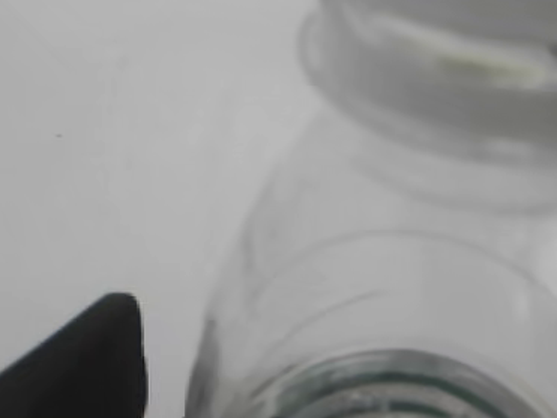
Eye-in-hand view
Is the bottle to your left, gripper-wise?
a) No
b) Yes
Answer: a)
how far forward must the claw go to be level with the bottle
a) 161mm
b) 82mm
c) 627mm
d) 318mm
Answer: a)
